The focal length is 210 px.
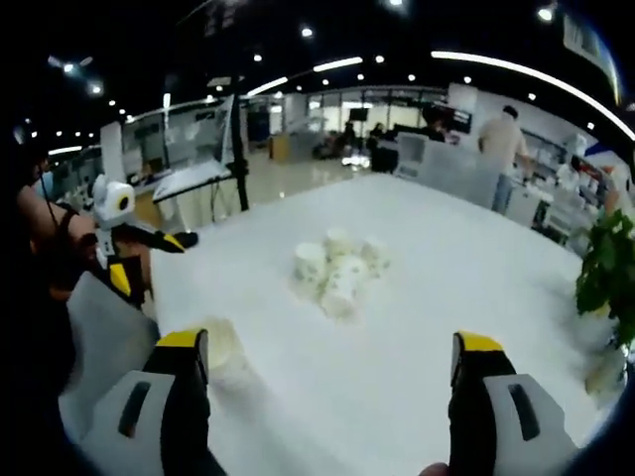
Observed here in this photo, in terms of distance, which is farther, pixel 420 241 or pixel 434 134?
pixel 434 134

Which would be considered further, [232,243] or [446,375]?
[232,243]

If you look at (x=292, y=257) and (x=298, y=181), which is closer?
(x=292, y=257)

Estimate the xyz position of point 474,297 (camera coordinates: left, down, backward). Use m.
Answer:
(-0.304, 0.118, -0.349)

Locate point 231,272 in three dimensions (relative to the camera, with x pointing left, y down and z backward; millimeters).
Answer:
(207, 66, -417)

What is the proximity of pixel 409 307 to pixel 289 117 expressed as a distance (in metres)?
6.047

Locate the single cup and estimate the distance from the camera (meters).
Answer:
(220, 344), 0.180 meters

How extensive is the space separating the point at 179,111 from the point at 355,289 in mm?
6317

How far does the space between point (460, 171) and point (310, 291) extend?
39.35 inches

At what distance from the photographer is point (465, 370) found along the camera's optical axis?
60 millimetres

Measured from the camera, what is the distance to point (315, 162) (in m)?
5.157

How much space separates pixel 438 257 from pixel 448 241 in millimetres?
107

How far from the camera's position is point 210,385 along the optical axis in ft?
0.674

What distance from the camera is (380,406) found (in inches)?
7.80

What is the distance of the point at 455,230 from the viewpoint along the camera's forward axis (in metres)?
0.600

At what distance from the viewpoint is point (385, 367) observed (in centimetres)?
24.8

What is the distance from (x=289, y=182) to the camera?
367.3 centimetres

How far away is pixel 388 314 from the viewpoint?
33.1 centimetres
